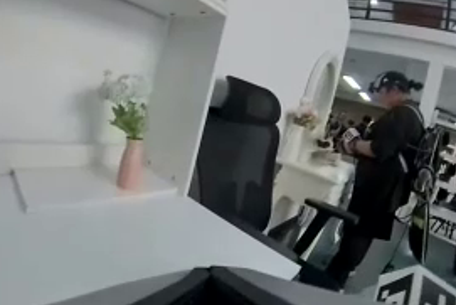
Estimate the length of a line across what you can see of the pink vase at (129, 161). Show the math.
Actual size ≈ 13.6 cm
Endpoints: (129, 139), (129, 191)
Size in pixels = 191 − 139 = 52 px
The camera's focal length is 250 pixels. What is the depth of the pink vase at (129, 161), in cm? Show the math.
Distance = focal length × actual size / size in pixels = 250 × 13.6 / 52 = 65.4 cm
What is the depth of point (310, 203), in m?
1.103
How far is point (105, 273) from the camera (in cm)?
35.2
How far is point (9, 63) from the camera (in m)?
0.491
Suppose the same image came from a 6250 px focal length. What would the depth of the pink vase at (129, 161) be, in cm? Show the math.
Distance = focal length × actual size / size in pixels = 6250 × 13.6 / 52 = 1634.6 cm
